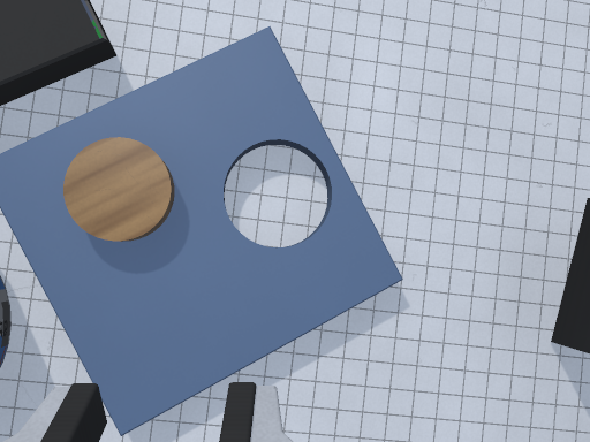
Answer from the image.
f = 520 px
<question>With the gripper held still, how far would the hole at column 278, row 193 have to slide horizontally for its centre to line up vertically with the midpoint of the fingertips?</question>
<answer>about 62 mm</answer>
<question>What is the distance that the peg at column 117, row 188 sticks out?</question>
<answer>about 8 mm</answer>
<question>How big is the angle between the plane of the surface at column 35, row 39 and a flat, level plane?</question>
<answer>about 0 degrees</answer>
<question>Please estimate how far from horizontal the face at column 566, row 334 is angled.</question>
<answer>about 90 degrees</answer>
